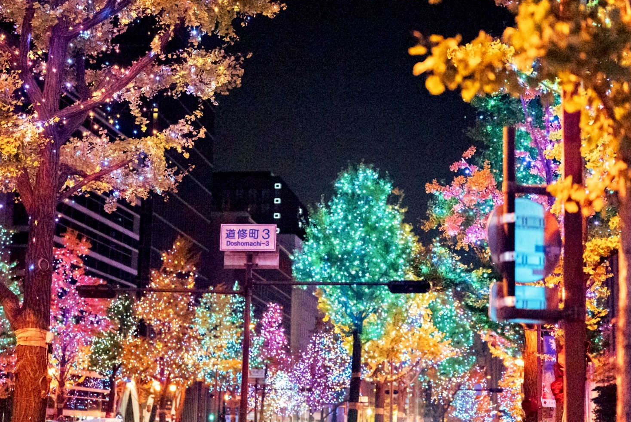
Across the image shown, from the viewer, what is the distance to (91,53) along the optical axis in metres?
18.6

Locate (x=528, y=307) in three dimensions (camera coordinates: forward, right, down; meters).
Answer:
(6.09, 1.44, 0.65)

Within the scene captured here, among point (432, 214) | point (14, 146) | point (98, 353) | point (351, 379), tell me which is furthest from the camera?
point (98, 353)

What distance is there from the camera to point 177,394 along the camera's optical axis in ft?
217

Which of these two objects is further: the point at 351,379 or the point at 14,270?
the point at 14,270

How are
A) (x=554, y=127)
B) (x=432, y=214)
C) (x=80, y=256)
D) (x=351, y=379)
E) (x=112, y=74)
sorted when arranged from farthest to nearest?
(x=80, y=256) > (x=351, y=379) > (x=432, y=214) > (x=554, y=127) > (x=112, y=74)

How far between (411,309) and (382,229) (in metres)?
7.09

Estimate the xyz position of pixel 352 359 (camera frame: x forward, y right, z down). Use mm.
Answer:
(40232, 1670, 6675)

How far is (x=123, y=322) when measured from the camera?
62.4 metres

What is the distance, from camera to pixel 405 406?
74158 mm

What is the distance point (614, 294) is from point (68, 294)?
31.5m

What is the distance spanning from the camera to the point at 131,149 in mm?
17544

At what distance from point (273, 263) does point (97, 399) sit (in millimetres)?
53805

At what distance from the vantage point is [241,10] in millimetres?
16715

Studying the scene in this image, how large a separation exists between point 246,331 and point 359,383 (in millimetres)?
13976

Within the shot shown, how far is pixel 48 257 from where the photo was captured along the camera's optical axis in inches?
643

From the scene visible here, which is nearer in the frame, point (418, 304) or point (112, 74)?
point (112, 74)

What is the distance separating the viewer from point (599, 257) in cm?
1847

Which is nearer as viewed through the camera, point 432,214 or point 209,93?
point 209,93

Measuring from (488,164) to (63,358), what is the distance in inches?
1195

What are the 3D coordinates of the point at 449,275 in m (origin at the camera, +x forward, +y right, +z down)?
(32.07, 4.81, 2.32)

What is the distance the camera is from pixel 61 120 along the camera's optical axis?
1690 centimetres

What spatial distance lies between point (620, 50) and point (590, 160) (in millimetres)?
10792
